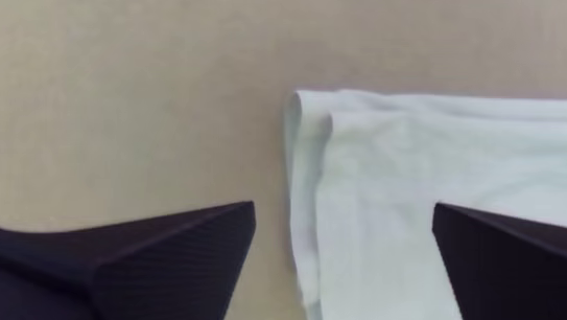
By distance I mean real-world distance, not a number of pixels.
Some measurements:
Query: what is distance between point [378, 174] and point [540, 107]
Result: 0.134m.
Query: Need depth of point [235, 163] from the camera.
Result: 0.192m.
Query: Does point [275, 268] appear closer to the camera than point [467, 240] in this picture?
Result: No.
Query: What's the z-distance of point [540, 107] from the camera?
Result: 0.205m.
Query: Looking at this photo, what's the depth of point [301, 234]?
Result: 0.195m.
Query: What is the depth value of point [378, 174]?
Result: 0.197m.
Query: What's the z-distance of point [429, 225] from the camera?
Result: 0.200m.
